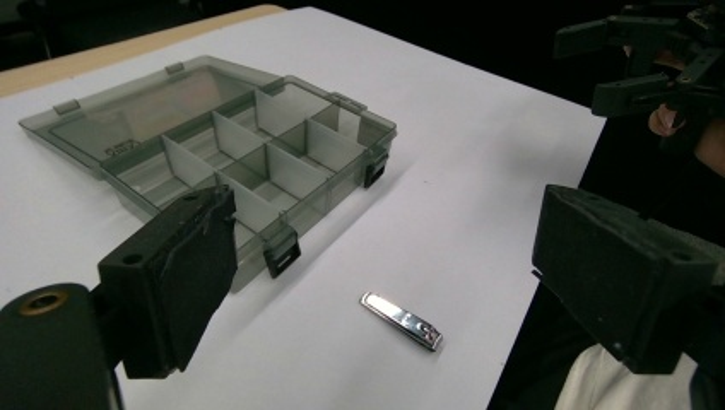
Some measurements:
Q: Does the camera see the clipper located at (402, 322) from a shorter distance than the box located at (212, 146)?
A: yes
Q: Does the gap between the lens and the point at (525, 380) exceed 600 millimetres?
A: no
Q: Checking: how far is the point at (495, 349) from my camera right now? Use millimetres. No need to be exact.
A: 239 millimetres
